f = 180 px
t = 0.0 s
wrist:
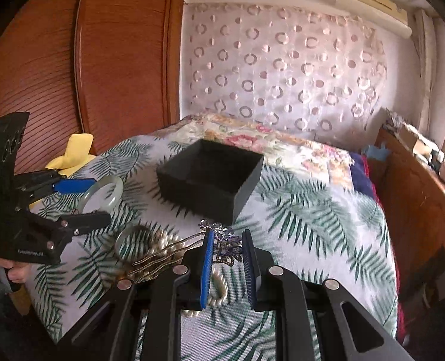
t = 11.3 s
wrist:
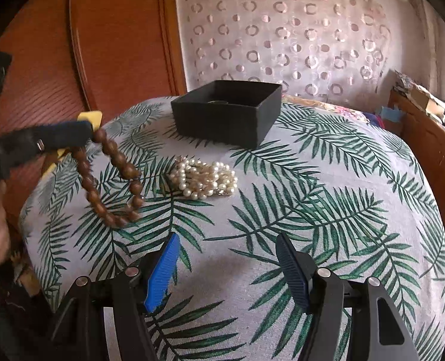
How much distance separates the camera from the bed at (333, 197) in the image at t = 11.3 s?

Around 155 millimetres.

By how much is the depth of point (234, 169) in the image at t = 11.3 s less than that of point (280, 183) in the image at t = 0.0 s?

133 millimetres.

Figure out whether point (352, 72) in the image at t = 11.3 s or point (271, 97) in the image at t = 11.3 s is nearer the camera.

Point (271, 97) in the image at t = 11.3 s.

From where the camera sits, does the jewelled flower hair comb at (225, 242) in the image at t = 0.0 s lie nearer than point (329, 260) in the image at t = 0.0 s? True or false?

True.

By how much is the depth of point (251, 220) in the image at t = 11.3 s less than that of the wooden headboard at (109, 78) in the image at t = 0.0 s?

614 millimetres.

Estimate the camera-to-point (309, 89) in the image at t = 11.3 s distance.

Around 1661 millimetres.

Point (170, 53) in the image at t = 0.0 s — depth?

Around 1100 millimetres.

